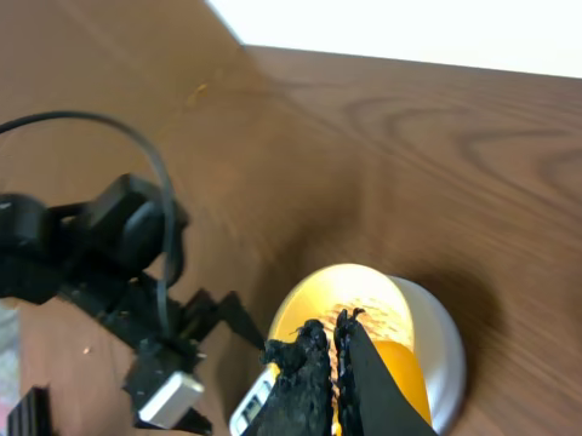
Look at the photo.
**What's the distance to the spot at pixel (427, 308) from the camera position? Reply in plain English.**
Roughly 12.1 inches.

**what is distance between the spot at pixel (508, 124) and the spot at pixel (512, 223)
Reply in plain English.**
About 4.8 inches.

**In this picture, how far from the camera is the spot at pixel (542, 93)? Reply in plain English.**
Somewhere near 15.2 inches.

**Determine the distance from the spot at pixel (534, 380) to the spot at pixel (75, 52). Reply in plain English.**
The distance is about 36.2 inches.

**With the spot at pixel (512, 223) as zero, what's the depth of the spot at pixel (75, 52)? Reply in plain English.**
The spot at pixel (75, 52) is 18.4 inches farther back.

